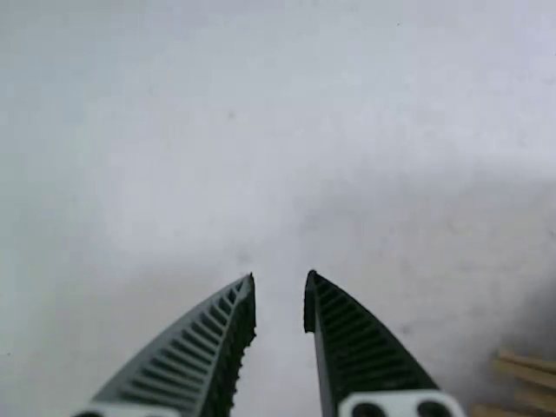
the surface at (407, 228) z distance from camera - 20 centimetres
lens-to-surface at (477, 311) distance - 19 centimetres
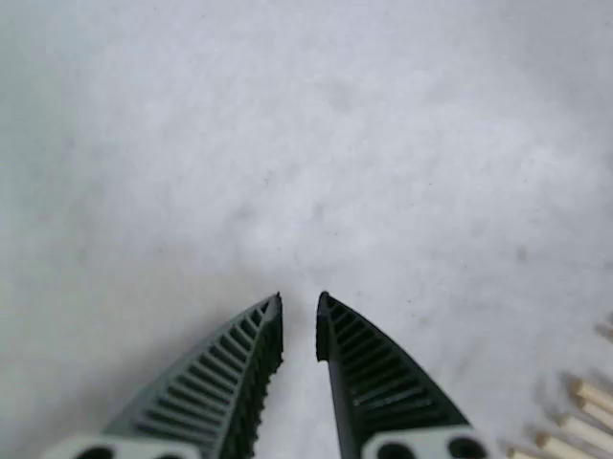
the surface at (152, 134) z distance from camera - 15 centimetres
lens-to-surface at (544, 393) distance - 14 centimetres
